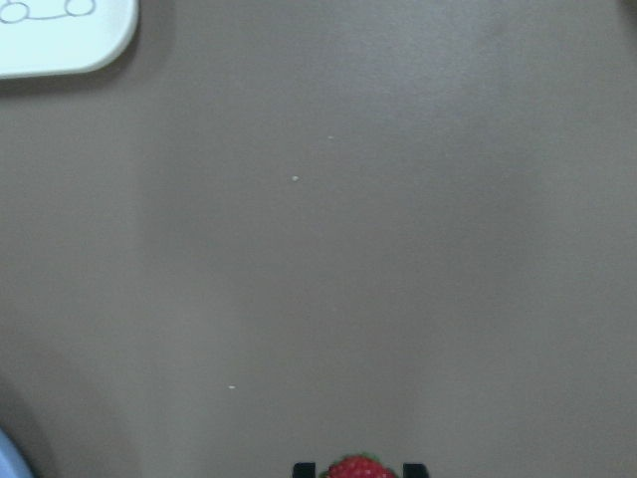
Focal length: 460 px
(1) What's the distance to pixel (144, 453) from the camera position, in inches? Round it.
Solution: roughly 10 inches
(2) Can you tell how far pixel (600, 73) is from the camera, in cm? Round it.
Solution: roughly 23 centimetres
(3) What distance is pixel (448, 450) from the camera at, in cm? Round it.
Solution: roughly 23 centimetres
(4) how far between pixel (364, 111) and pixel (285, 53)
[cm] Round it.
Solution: roughly 5 centimetres
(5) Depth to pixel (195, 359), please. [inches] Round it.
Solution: roughly 10 inches
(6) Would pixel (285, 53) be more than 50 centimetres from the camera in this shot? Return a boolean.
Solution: false
